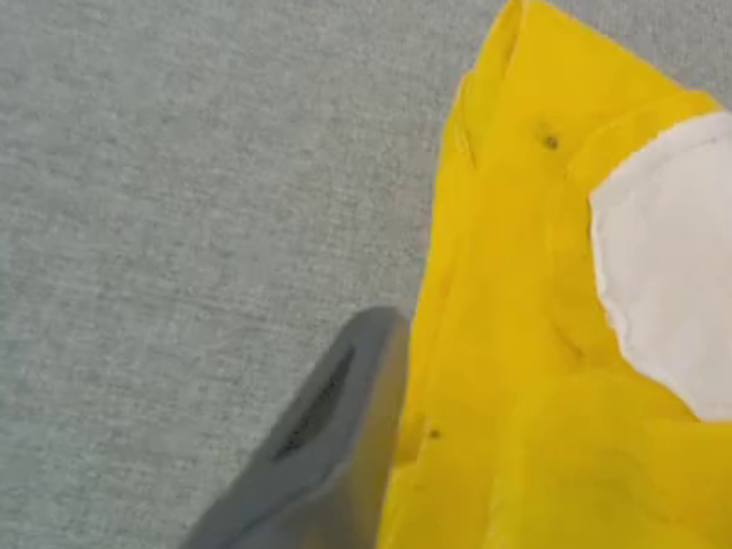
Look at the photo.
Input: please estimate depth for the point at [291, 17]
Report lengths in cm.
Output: 22.6
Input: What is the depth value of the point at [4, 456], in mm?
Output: 168
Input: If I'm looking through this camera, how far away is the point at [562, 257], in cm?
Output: 16.7
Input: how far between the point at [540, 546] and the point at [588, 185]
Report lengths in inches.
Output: 2.9
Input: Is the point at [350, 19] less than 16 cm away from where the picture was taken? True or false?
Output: false
